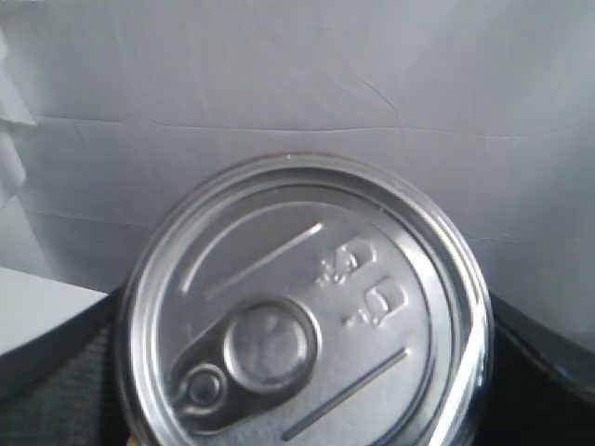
> Is point 435,199 at less than 300 mm from the camera? (yes/no)
no
> What's the spatial distance between the dark can seen at 307,308 and point 261,142? No need to be exact.
~811 mm
> Quick one: how much further out is point 89,215 than point 408,399? No need to be exact.
~1032 mm
